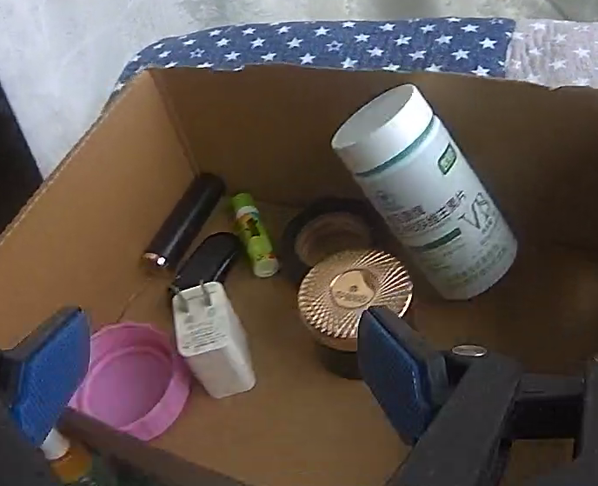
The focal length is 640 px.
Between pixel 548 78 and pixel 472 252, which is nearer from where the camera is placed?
pixel 472 252

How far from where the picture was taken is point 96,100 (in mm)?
575

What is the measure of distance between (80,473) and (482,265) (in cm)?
21.0

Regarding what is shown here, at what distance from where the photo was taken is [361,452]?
1.005 feet

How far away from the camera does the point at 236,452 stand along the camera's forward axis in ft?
1.049

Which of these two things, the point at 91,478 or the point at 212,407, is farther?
the point at 212,407

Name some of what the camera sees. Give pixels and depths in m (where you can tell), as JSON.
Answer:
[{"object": "white charger", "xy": [211, 335], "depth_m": 0.315}, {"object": "pink lid", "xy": [130, 379], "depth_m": 0.357}, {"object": "black tube", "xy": [184, 227], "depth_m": 0.414}, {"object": "gold lid", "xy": [353, 291]}, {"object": "white bottle", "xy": [423, 193], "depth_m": 0.290}, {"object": "green stick", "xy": [251, 234], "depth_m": 0.397}]

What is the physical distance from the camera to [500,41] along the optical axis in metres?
0.492

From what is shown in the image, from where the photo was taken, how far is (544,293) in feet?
1.115

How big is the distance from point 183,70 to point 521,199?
0.211 metres

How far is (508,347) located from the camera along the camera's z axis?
325 millimetres

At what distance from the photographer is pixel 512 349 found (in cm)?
32.3

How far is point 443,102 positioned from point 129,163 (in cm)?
18.8

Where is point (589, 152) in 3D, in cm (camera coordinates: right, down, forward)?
(14.7, -4.1, 30.0)

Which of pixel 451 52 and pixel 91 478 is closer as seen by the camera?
pixel 91 478

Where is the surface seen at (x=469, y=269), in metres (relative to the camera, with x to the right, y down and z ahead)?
(0.084, 0.014, 0.313)

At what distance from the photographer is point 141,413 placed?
13.56 inches

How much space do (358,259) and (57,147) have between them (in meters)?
0.323
